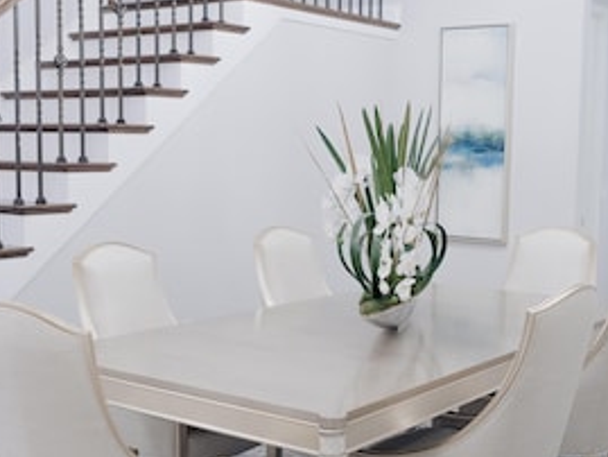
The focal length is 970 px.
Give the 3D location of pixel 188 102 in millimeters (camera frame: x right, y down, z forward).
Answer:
(-581, -635, 4979)

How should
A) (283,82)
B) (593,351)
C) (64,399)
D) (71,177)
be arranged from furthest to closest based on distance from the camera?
(283,82), (71,177), (593,351), (64,399)

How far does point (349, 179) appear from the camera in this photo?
3.00 meters

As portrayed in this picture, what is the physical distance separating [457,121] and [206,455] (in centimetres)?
350

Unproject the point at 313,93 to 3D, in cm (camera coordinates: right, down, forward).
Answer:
(6, -79, 575)

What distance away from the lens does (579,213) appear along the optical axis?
237 inches

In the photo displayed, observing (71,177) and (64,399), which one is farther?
(71,177)

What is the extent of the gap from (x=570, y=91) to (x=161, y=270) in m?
2.64

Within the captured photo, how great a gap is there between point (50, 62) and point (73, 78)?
215mm

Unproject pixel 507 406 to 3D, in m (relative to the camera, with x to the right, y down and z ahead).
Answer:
(0.52, 0.46, 2.45)

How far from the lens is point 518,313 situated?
361 cm

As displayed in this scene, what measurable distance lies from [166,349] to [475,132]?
3.61m

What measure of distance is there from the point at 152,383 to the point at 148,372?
0.07 m

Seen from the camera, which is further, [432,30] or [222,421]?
[432,30]

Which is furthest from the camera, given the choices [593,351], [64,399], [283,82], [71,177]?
[283,82]

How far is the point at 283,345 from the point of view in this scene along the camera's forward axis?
3011mm

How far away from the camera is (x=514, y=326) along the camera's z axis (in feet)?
10.9

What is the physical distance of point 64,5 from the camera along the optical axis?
6079mm

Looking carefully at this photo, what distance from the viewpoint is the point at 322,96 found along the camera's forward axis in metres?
5.81

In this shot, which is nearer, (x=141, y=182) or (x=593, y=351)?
(x=593, y=351)

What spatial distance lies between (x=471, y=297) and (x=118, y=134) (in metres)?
1.86

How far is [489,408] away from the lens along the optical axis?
2.47 metres

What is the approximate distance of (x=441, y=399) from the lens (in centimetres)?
260
